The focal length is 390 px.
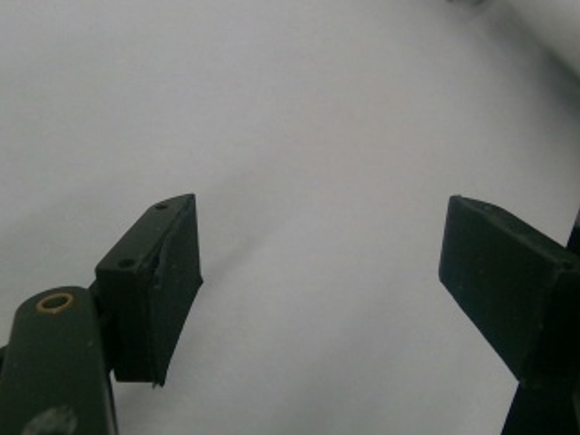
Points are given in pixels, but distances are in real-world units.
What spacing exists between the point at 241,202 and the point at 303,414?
0.087 meters

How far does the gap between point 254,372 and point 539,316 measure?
0.100 metres

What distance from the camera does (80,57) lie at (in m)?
0.162

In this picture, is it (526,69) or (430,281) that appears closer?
(430,281)

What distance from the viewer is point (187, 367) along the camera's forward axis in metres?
0.136

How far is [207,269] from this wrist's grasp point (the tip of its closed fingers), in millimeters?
58

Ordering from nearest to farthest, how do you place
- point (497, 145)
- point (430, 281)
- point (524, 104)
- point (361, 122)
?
point (430, 281) < point (361, 122) < point (497, 145) < point (524, 104)

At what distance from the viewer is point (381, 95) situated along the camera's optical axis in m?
0.235

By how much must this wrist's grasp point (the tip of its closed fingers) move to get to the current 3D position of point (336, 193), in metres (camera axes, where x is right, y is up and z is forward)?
(0.015, 0.014, 0.080)

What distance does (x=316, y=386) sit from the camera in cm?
15.2

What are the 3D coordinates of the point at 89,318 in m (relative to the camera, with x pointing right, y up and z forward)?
(-0.033, -0.016, 0.063)

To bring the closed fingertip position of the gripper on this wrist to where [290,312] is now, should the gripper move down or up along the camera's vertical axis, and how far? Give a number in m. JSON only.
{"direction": "down", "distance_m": 0.036}

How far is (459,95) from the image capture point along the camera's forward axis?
0.270 m

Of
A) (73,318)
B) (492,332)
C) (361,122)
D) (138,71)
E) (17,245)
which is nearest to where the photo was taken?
(73,318)

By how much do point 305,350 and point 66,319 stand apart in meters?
0.108

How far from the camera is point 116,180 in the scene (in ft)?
0.490

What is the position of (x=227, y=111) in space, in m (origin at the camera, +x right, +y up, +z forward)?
(-0.029, 0.050, 0.183)

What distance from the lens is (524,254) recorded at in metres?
0.079

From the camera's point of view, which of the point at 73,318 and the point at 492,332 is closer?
the point at 73,318

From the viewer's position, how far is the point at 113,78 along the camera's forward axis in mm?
164

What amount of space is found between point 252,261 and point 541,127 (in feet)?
0.862

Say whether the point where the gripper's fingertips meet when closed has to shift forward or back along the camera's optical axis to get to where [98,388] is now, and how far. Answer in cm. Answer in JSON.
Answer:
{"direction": "back", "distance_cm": 6.2}

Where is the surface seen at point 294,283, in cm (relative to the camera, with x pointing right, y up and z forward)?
(0.2, -2.8, 16.5)

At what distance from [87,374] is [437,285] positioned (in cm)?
17.8

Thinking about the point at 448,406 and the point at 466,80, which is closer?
the point at 448,406

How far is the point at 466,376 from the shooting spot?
0.185 metres

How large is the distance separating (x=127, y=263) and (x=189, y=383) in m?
0.080
